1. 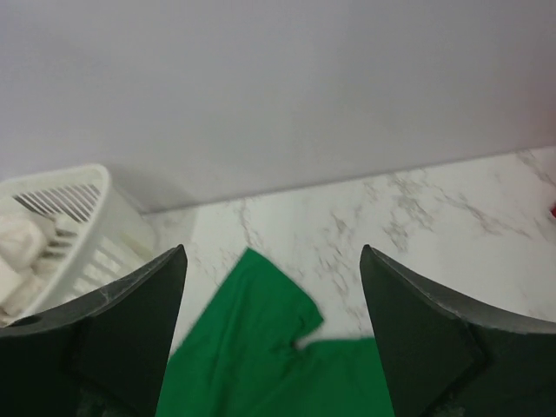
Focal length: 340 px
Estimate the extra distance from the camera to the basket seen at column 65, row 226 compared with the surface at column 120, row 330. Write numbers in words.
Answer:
Sixty-two centimetres
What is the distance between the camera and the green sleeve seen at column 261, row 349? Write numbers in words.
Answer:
Forty-three centimetres
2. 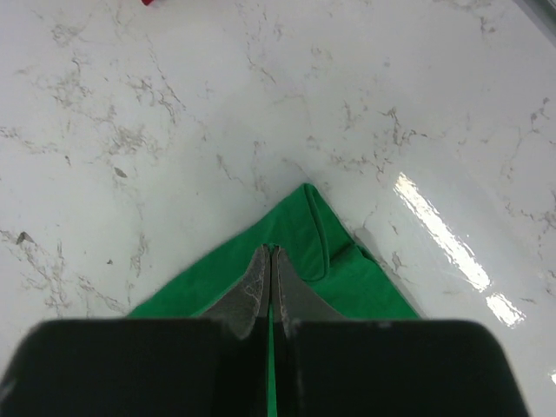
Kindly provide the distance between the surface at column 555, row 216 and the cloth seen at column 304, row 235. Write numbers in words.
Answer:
Fifteen centimetres
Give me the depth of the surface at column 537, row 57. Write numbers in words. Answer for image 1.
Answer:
Thirty-five centimetres
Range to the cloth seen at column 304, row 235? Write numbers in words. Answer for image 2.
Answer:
Twenty-four centimetres
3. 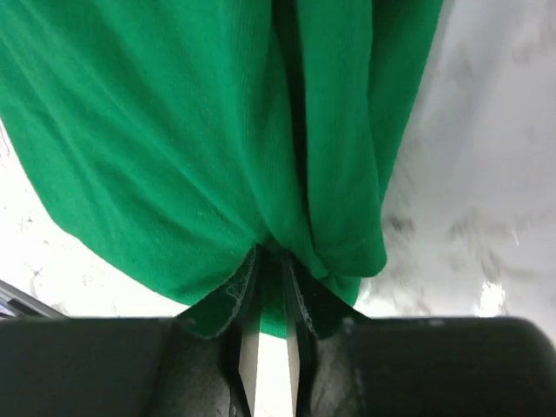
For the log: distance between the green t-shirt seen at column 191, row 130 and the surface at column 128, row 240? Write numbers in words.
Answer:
Seven centimetres
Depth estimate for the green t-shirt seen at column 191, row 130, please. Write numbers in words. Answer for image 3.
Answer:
Twelve centimetres
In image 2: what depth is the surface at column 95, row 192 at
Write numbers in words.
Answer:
Twenty-nine centimetres
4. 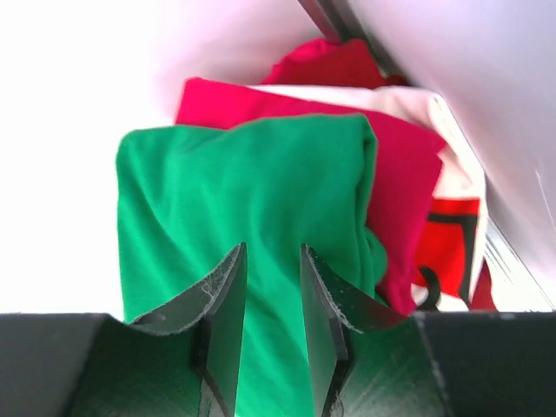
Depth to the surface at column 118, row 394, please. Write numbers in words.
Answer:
Four centimetres
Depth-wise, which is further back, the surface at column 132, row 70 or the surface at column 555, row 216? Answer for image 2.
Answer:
The surface at column 132, row 70
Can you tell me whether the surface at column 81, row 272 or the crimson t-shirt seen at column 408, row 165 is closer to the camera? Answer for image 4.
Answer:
The crimson t-shirt seen at column 408, row 165
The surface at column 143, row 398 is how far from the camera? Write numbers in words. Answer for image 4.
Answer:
Five centimetres
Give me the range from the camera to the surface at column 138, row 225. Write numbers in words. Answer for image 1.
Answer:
Fifty-eight centimetres
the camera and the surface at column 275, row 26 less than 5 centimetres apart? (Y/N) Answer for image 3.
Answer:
N
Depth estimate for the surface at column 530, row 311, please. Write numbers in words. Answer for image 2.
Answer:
Twenty-one centimetres
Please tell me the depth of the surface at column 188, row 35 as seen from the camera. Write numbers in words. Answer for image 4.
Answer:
Twenty-five centimetres
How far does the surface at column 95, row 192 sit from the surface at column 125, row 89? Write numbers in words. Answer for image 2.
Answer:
Nine centimetres
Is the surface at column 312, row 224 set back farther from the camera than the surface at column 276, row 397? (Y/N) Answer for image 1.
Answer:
Y
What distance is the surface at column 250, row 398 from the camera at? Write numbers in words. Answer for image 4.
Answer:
Twenty-one centimetres
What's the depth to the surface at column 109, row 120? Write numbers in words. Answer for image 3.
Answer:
Fifteen centimetres
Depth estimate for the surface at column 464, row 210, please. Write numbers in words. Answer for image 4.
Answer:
Nineteen centimetres
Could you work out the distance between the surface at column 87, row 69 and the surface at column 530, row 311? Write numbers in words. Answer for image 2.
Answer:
Thirty-seven centimetres
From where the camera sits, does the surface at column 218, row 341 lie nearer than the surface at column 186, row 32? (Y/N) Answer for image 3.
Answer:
Y
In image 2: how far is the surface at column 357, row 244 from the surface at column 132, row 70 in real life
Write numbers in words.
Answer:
Twenty-two centimetres
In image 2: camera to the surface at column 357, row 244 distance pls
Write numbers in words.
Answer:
Twenty-four centimetres
